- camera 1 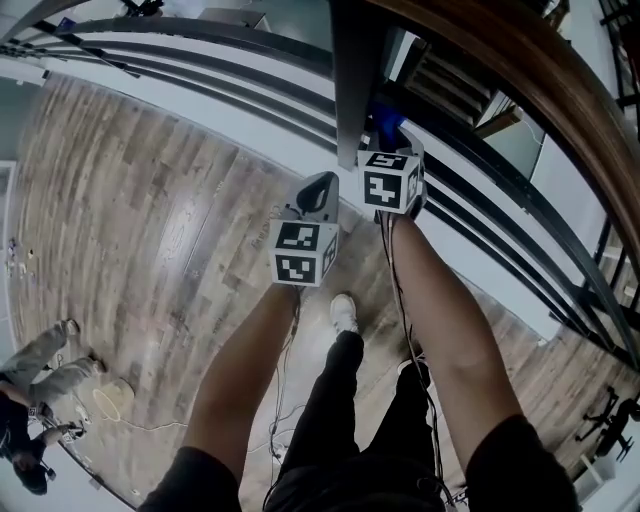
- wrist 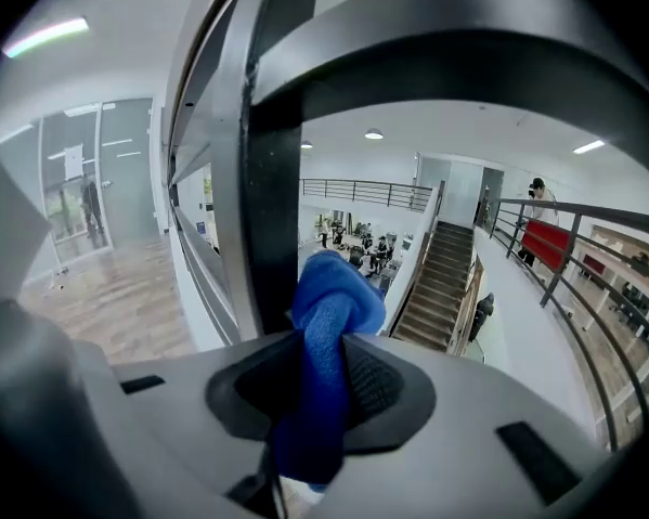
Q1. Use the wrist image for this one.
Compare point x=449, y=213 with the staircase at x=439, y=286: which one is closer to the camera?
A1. the staircase at x=439, y=286

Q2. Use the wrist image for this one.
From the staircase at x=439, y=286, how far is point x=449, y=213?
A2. 3.96 m

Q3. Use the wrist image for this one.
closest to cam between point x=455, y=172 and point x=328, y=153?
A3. point x=455, y=172

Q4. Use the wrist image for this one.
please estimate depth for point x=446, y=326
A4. 3.04 m

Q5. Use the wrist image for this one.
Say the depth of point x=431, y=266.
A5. 3.94 m

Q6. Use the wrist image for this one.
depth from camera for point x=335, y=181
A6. 6.87 m

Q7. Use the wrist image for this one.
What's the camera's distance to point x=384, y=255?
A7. 6.48 m

